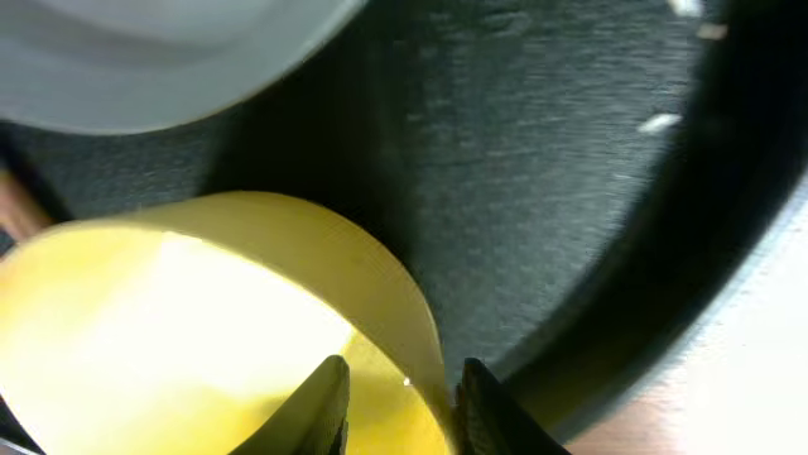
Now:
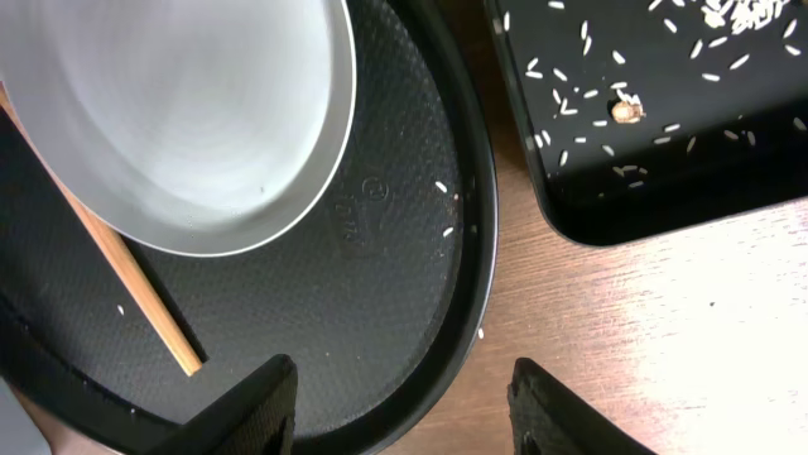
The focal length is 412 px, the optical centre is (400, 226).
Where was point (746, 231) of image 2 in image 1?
out of view
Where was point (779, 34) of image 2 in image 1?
out of view
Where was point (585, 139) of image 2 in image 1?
out of view
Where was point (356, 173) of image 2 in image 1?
out of view
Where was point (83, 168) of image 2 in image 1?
out of view
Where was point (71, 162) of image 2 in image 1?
out of view
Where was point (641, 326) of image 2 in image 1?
out of view
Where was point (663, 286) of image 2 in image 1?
out of view
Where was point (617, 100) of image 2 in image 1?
out of view
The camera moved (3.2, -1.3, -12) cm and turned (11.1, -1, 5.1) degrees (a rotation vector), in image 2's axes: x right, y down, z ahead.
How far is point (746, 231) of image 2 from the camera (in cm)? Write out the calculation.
Match in image 1: out of view, so can't triangulate
Depth ≈ 19.4 cm
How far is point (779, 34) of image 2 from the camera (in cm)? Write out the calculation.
Match in image 1: out of view, so can't triangulate
Depth ≈ 16.5 cm
